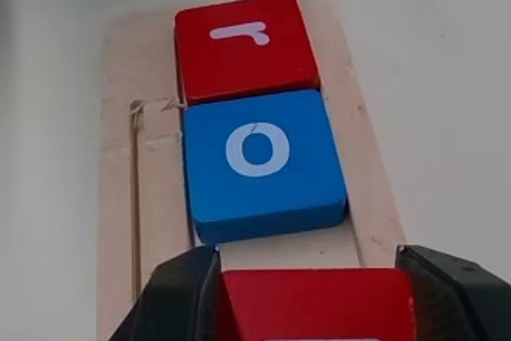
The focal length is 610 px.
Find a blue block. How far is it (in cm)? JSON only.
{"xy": [262, 161], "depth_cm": 13.2}
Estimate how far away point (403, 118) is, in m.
0.150
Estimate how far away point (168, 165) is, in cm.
14.1
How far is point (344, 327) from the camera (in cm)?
9.6
